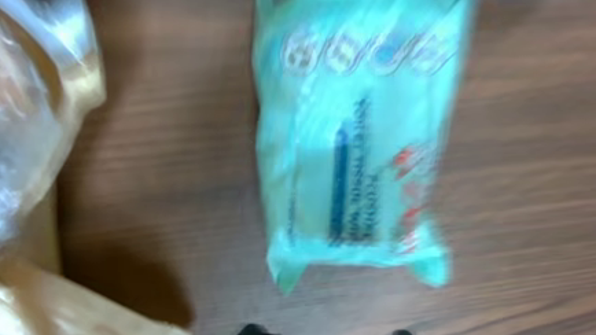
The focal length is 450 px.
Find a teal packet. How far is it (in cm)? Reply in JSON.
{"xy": [361, 39], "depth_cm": 15.6}
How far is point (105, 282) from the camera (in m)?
0.210
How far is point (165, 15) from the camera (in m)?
0.171
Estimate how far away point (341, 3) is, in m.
0.154
